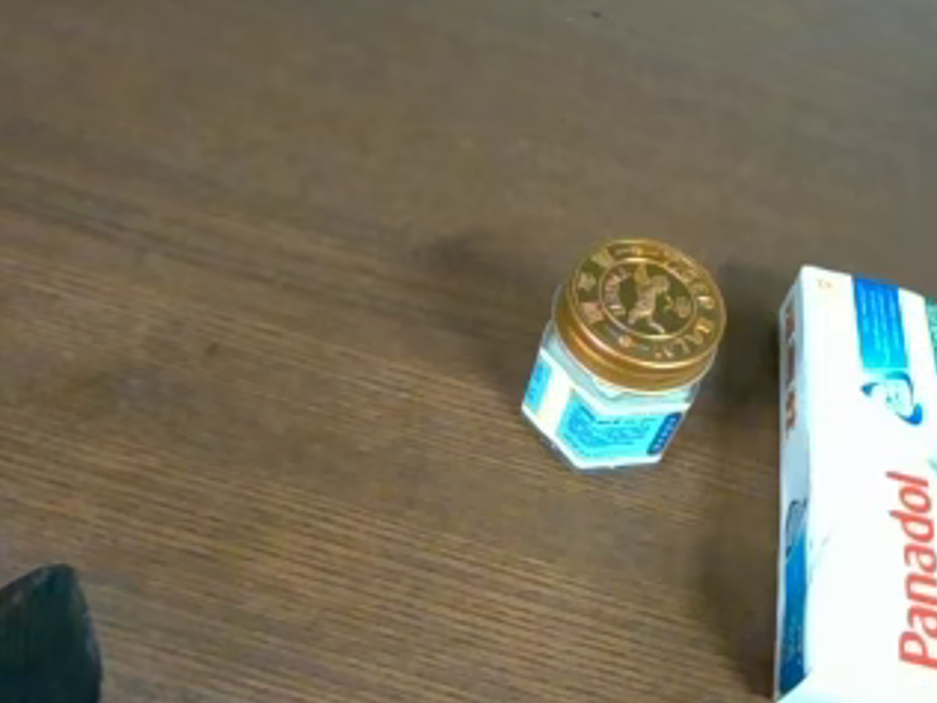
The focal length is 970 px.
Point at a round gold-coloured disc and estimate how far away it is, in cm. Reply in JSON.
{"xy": [641, 304], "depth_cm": 22.4}
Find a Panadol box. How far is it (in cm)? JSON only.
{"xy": [894, 594], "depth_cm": 21.6}
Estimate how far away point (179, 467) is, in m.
0.230
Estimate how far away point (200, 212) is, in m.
0.283
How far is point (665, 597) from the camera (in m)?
0.234
